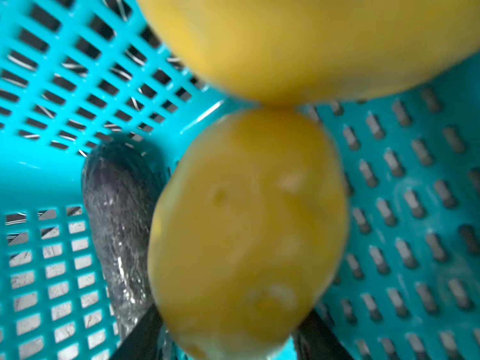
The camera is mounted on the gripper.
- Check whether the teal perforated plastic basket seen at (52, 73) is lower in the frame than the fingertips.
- No.
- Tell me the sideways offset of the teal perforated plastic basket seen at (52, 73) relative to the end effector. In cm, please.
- 7.1 cm left.
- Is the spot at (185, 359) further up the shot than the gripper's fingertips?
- No.
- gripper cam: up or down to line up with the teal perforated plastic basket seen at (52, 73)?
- Up.
